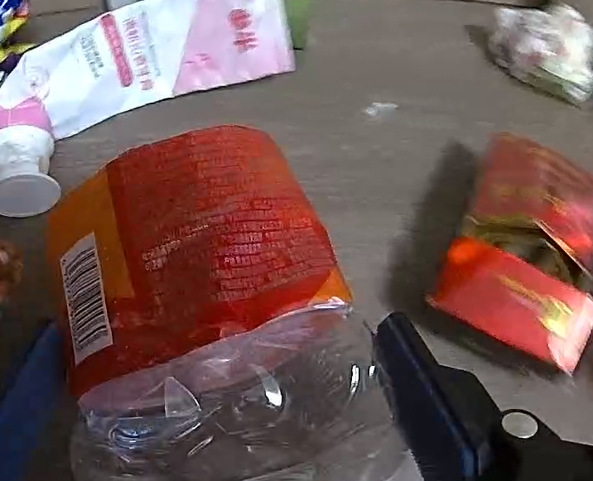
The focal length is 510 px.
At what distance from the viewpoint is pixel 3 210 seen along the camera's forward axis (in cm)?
17.6

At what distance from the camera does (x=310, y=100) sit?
9.17 inches

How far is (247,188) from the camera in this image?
12.1cm

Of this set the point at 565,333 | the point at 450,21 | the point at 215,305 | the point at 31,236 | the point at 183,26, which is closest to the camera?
the point at 215,305

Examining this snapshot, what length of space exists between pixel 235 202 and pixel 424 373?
5.7 cm

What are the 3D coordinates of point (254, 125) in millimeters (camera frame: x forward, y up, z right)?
(220, 51, -18)

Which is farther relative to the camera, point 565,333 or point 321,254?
point 565,333

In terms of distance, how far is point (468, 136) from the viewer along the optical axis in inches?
9.19

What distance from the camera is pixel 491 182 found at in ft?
0.588

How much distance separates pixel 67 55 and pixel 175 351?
0.147 metres

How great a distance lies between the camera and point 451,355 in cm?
17.1

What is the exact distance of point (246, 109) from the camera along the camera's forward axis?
0.225m

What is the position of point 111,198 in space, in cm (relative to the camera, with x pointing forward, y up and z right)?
(11.7, 1.0, -4.5)

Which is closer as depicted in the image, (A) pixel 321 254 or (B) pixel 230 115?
(A) pixel 321 254

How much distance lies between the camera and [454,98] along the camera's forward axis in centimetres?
24.7

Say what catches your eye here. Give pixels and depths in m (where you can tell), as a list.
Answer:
- clear plastic bottle (223,367)
- brown table (306,85): 0.239 m

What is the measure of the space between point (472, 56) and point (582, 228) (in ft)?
0.484

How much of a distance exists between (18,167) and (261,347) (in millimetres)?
126
